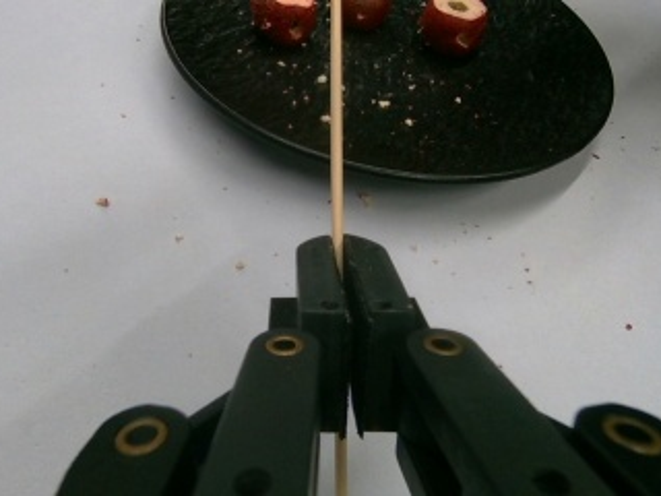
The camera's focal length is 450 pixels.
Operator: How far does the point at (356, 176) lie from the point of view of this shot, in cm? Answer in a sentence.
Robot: The depth of the point at (356, 176) is 18.3 cm.
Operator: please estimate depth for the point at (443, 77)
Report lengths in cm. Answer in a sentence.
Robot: The point at (443, 77) has a depth from the camera of 21.7 cm.
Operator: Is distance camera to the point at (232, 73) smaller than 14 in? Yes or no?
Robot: Yes.
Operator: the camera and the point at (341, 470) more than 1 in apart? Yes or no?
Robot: Yes.
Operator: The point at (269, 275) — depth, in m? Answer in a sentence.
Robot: Along the camera's viewing axis, the point at (269, 275) is 0.151 m out.
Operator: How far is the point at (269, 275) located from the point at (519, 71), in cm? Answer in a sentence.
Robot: A string stretched from the point at (269, 275) to the point at (519, 71) would measure 16.4 cm.
